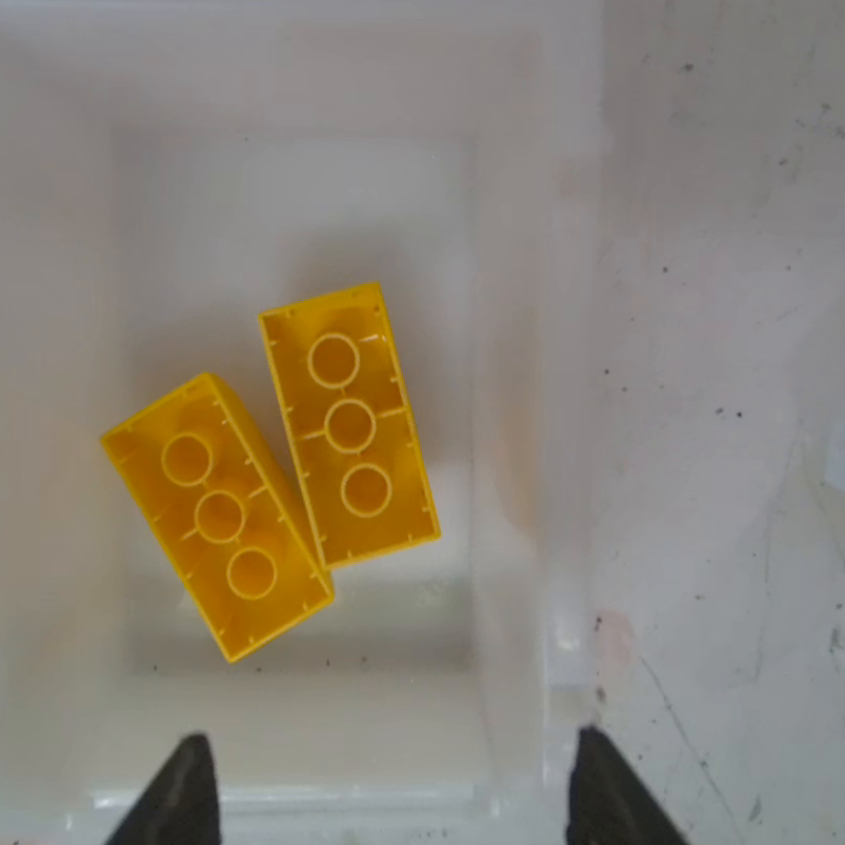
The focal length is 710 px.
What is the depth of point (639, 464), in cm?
20.8
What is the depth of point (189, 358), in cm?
19.8
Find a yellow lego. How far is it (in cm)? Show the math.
Position in the image: (190, 455)
Opposite edges: (159, 401), (290, 626)
Size in the image = sqrt((290 - 159)^2 + (626 - 401)^2) = 260 px
Actual size: about 6.3 cm
Distance from the camera = focal length * actual size / size in the image = 710 * 6.3 / 260 = 17.2 cm
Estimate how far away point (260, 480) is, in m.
0.180
